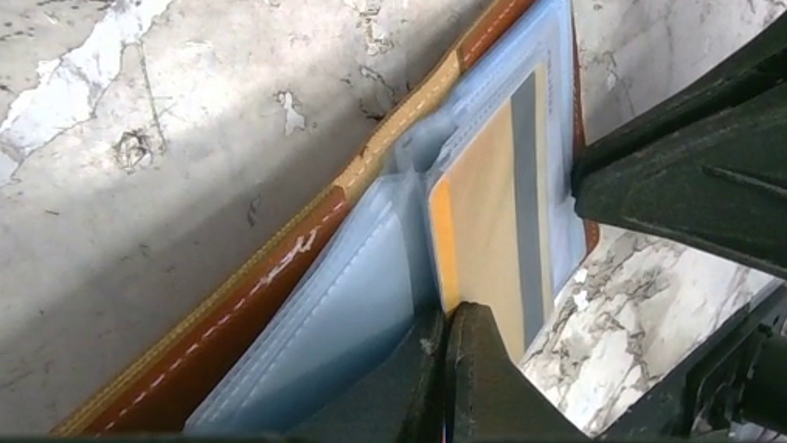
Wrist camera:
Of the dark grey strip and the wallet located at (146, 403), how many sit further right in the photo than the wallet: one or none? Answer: One
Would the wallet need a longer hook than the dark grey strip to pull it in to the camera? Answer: No
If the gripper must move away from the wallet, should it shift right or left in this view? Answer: Right
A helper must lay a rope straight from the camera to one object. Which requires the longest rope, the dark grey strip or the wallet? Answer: The dark grey strip
